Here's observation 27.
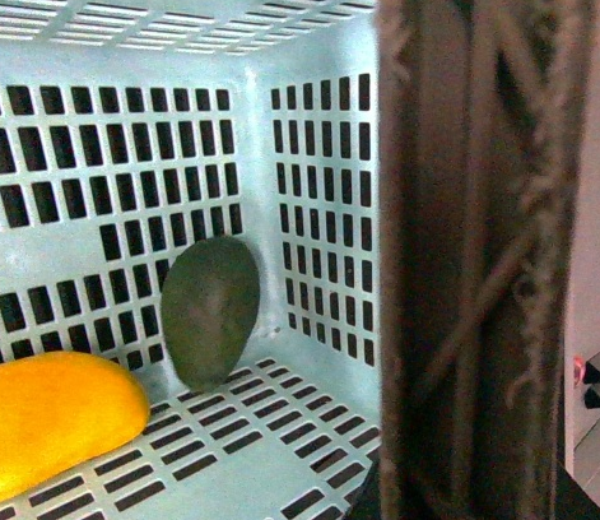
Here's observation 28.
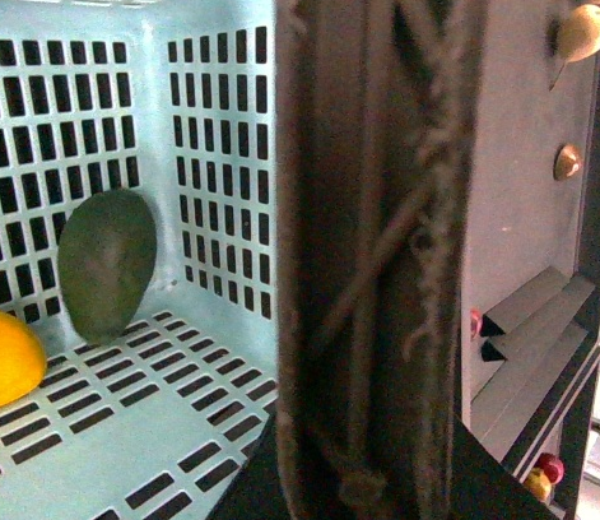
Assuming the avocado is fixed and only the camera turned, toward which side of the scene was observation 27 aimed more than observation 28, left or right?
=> Left.
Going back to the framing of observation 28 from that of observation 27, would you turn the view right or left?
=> Right.
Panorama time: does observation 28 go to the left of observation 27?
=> No.
